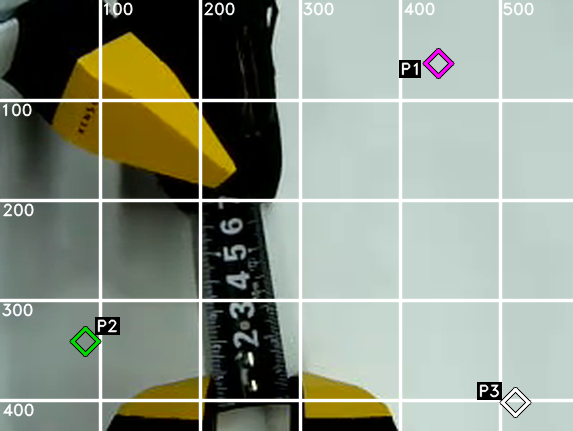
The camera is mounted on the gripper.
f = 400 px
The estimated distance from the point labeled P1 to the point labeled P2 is 20.8 centimeters.
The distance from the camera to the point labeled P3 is 12.2 centimeters.
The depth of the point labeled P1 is 18.5 centimeters.
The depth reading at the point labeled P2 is 13.4 centimeters.
